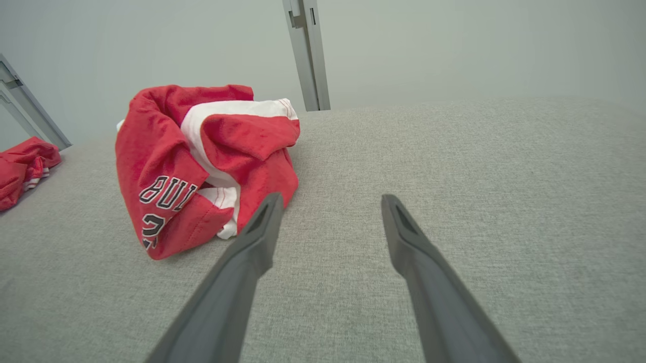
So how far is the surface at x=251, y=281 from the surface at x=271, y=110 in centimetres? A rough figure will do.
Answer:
21
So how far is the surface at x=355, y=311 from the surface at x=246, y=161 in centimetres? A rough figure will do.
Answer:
14
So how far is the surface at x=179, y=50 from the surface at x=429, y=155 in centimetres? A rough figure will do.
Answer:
73
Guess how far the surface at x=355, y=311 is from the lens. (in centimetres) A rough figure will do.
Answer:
16
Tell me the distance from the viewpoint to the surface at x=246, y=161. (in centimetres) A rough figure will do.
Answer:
21
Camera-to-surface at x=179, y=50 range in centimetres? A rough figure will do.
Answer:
68
